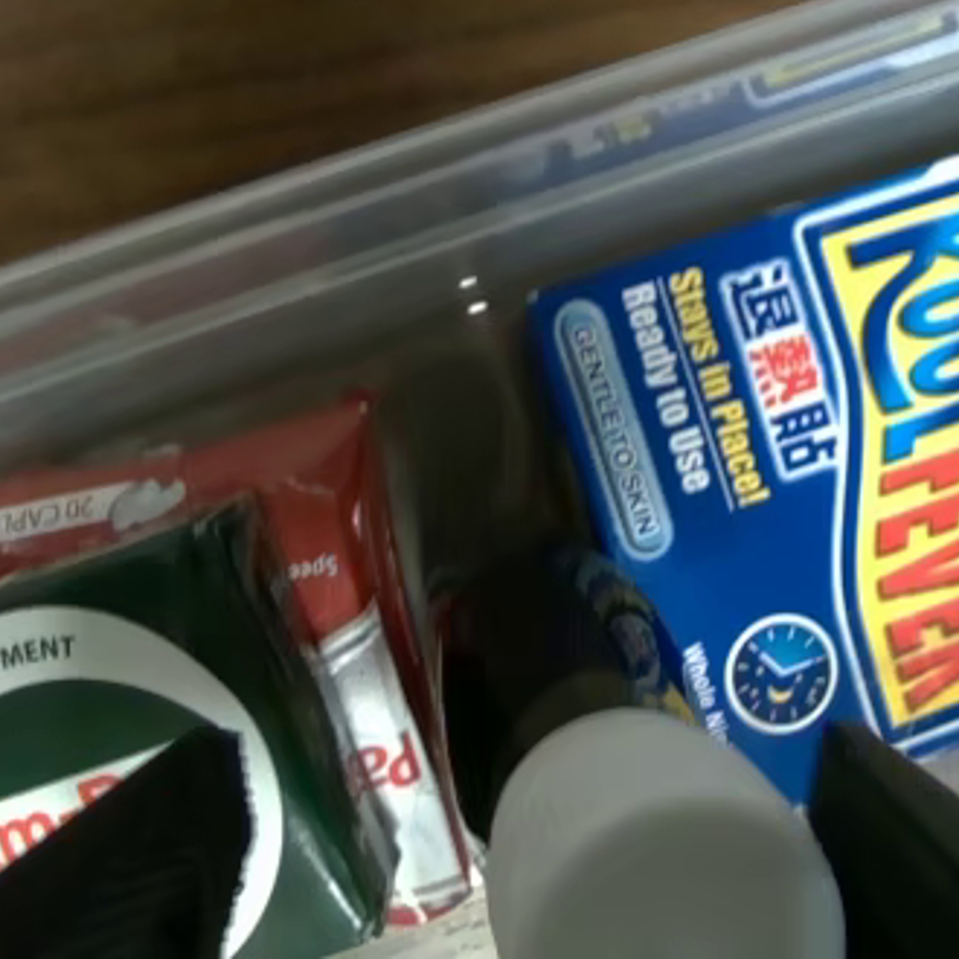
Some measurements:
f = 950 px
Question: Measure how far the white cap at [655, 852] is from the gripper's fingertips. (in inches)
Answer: 1.1 in

